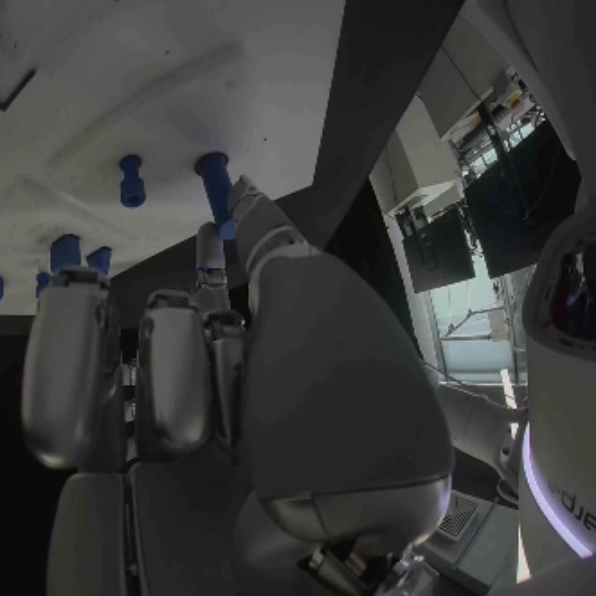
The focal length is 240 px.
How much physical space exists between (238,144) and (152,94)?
0.210 ft

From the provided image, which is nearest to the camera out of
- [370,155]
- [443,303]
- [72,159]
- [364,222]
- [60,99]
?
[60,99]

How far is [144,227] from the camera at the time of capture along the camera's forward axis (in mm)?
167

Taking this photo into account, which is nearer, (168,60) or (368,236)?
(168,60)

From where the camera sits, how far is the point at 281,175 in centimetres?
20.0

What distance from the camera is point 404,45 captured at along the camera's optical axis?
0.370 ft

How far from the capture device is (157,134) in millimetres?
95

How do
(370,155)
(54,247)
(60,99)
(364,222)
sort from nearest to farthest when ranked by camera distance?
(60,99) < (54,247) < (370,155) < (364,222)

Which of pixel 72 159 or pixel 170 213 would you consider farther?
pixel 170 213

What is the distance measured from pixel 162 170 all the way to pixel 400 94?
18.0 centimetres

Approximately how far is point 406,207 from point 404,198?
184 millimetres

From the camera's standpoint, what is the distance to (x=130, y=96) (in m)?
0.07

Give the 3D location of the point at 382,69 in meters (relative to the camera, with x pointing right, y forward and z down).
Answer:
(0.060, 0.127, -0.117)

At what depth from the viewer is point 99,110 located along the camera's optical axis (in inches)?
2.72

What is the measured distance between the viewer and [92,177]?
0.09m

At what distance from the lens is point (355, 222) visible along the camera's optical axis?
1399 mm

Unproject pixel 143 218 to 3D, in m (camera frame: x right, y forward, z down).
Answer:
(-0.116, 0.154, -0.049)

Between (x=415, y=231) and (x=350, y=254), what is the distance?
1.721 feet

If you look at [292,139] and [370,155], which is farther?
[370,155]

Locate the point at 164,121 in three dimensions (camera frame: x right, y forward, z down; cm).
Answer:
(-6.1, 9.1, -6.8)

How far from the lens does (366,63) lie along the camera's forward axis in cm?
11.9

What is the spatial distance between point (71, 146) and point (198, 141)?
69 mm

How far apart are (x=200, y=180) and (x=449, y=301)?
3.63 m
